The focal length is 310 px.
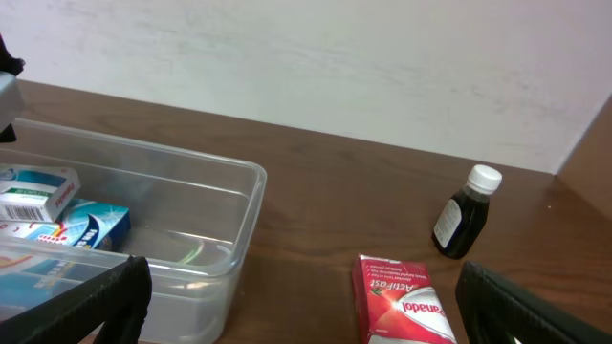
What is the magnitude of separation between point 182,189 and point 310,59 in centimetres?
35.8

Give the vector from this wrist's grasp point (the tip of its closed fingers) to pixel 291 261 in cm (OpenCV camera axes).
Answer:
(-1.2, 5.9, 22.7)

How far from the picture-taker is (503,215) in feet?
1.552

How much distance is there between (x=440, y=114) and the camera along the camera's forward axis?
590 millimetres

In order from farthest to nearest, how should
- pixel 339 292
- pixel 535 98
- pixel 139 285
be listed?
1. pixel 535 98
2. pixel 339 292
3. pixel 139 285

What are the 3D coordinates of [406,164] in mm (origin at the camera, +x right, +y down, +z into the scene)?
(188, -11, 562)

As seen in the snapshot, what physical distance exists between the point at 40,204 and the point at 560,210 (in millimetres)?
705

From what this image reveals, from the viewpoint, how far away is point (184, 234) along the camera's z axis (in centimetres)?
32.3

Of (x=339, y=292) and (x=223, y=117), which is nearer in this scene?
(x=339, y=292)

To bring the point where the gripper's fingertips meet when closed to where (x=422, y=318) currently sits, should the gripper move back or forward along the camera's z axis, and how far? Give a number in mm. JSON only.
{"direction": "forward", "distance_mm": 151}

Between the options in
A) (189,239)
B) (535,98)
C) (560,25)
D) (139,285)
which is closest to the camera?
(139,285)

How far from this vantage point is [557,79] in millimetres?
552

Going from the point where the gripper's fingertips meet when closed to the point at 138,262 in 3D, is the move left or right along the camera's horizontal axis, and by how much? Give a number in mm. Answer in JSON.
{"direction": "left", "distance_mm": 48}

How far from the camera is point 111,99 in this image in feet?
1.882

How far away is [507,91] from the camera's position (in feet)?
1.852

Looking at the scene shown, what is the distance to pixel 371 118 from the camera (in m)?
0.597

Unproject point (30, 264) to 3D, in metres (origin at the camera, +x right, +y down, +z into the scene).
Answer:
(-0.152, 0.052, 0.171)

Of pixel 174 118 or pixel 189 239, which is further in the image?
pixel 174 118

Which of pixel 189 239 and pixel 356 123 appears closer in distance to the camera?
pixel 189 239

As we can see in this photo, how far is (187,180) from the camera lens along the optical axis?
0.920 ft

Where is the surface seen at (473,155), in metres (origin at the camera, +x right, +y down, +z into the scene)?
(0.348, -0.032, 0.630)

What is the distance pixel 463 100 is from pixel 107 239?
593mm

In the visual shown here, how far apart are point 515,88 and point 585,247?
0.949ft

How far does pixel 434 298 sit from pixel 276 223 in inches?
7.21

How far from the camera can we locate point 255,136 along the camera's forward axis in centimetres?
55.3

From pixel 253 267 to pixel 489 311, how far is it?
0.255 meters

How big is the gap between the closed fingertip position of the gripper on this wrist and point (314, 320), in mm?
198
